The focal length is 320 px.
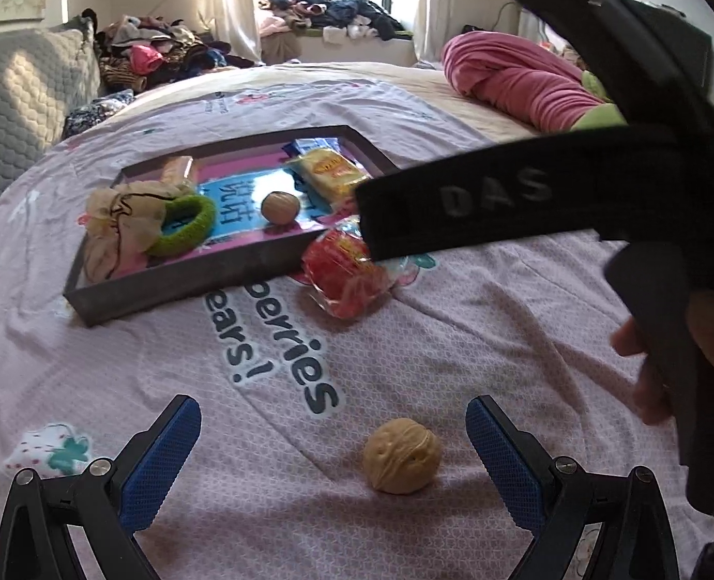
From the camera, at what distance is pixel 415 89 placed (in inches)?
31.62

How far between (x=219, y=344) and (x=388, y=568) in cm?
15.7

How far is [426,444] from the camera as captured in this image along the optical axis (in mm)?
118

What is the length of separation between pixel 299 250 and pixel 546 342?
0.18 meters

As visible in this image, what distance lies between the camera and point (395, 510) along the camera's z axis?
0.11m

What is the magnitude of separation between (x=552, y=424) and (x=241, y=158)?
0.41 meters

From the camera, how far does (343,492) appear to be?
4.65 inches

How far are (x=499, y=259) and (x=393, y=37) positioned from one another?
2.97 meters

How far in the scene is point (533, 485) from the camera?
0.200ft

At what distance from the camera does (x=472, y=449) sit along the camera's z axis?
0.14 m

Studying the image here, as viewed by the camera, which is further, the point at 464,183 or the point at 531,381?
the point at 531,381

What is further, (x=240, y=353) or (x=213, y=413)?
(x=240, y=353)

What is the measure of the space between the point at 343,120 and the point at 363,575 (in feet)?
1.77

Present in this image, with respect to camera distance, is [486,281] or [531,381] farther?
[486,281]

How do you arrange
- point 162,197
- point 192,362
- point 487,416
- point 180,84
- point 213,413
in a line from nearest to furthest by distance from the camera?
point 487,416, point 213,413, point 192,362, point 162,197, point 180,84

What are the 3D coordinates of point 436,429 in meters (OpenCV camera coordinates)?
(0.040, 0.068, 0.144)

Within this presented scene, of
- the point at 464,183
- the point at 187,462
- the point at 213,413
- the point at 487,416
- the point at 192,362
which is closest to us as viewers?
the point at 464,183

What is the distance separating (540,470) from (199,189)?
0.37m

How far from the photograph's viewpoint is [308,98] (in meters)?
0.56

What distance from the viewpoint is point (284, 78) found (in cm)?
90.4

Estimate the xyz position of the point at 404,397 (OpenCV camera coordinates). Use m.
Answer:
(0.025, 0.055, 0.156)

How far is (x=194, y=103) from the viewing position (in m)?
0.61

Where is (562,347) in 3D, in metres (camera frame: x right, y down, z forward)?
(0.139, 0.036, 0.180)
